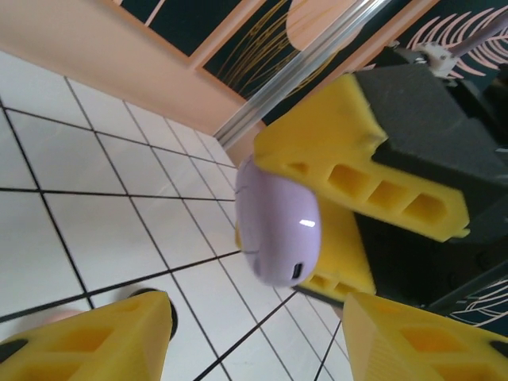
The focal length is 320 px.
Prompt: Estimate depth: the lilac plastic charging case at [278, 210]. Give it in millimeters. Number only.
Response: 94

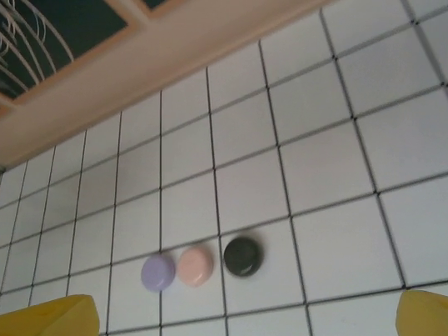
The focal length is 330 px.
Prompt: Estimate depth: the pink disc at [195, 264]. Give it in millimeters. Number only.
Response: 413

